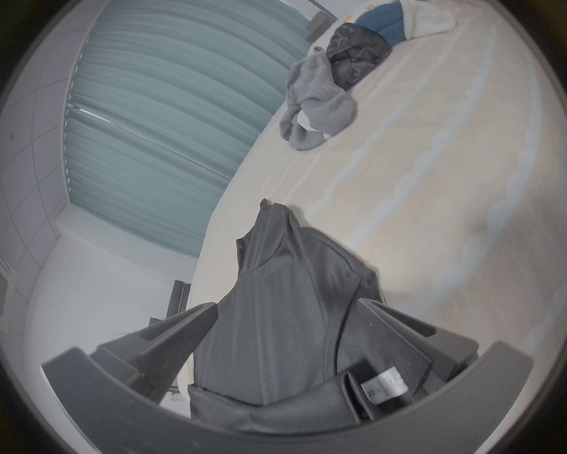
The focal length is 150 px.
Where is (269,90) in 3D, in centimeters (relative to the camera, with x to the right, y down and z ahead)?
(-11.3, -116.4, 103.4)

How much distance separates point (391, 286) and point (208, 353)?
44.7 centimetres

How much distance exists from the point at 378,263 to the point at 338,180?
0.12 m

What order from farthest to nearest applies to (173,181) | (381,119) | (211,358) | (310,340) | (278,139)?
(173,181) > (278,139) > (211,358) > (381,119) > (310,340)

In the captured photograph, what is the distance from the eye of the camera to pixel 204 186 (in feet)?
5.15

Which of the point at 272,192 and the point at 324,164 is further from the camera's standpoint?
the point at 272,192

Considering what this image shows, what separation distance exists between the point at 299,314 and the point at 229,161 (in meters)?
1.58

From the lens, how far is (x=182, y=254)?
2341 mm

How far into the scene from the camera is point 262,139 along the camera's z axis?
816 mm

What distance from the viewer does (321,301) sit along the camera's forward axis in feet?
0.42

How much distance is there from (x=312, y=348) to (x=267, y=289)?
105 mm

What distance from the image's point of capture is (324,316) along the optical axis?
0.12 m

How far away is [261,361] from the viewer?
0.516 ft

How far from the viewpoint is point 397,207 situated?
11.2 cm

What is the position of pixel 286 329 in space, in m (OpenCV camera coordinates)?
(0.004, 0.114, 0.152)

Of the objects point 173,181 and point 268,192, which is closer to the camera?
point 268,192

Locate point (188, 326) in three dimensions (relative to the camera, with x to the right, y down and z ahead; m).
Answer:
(-0.046, 0.048, 0.059)

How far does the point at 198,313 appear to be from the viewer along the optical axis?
0.07 m

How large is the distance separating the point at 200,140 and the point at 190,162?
26.0 centimetres

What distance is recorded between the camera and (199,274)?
89.2 centimetres

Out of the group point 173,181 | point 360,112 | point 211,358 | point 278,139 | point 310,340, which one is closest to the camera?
point 310,340

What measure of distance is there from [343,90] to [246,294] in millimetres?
383

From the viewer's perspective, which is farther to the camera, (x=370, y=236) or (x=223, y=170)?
(x=223, y=170)
